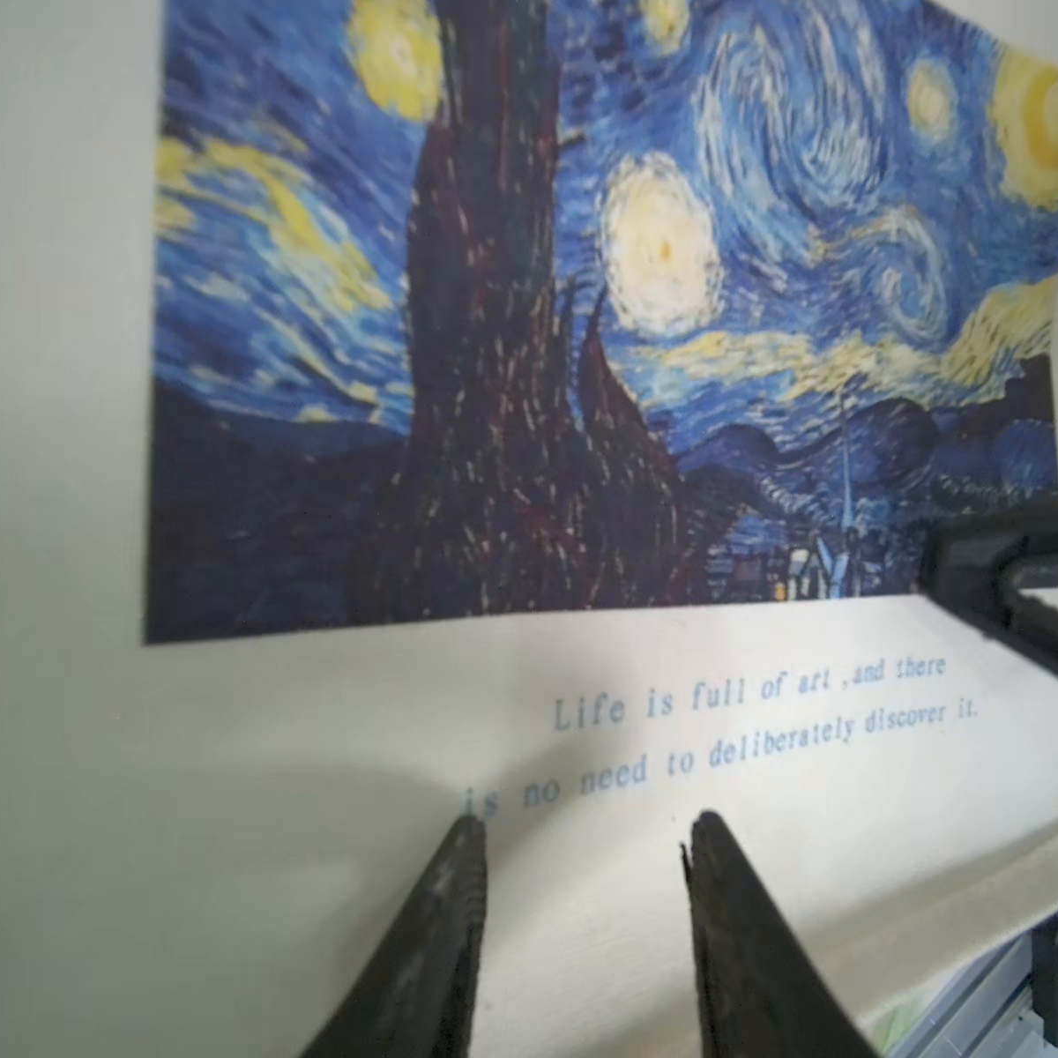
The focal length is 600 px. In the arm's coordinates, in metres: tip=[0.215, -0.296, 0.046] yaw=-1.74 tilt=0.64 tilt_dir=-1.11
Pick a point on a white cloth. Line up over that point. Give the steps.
White cloth: at (92, 843)
Spot straight below the gripper: (555, 811)
Offset right in the picture ≈ -0.062 m
Offset up in the picture ≈ 0.015 m (measured parallel to the ground, though from here the point appears below the landing spot)
Picture right, in the arm's axes = (cos(yaw), sin(yaw)) = (cos(-1.74), sin(-1.74)) = (-0.168, -0.986)
Picture up, in the arm's axes = (-sin(yaw), cos(yaw)) = (0.986, -0.168)
Move = offset right * picture right + offset up * picture up = -0.062 * (-0.168, -0.986) + 0.015 * (0.986, -0.168) = (0.025, 0.059) m
Goal = tip + move = (0.215, -0.296) + (0.025, 0.059) = (0.240, -0.237) m
Distance to move = sqrt(0.025^2 + 0.059^2) = 0.064 m
Lined up before moving (within 0.02 m)? 0.064 >= 0.02, so no
